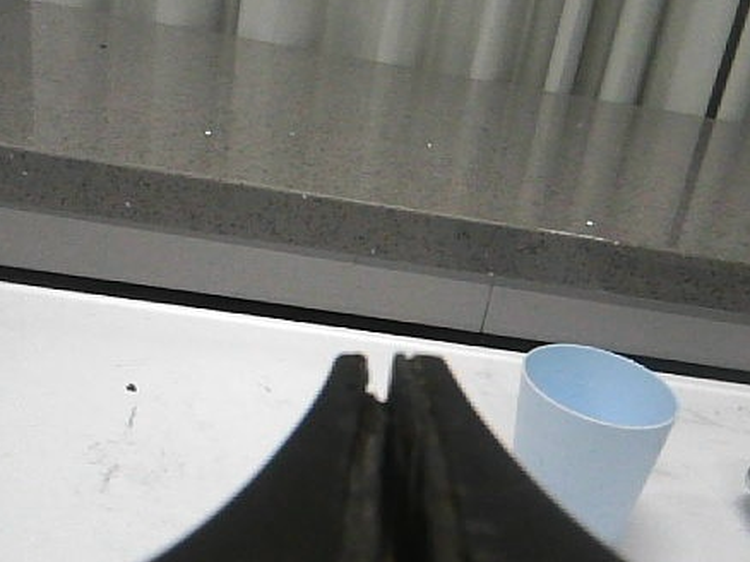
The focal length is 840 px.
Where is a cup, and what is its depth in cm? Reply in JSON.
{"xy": [591, 432], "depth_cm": 37.9}
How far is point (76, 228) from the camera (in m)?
0.578
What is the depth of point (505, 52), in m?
1.190
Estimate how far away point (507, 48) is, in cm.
119.0
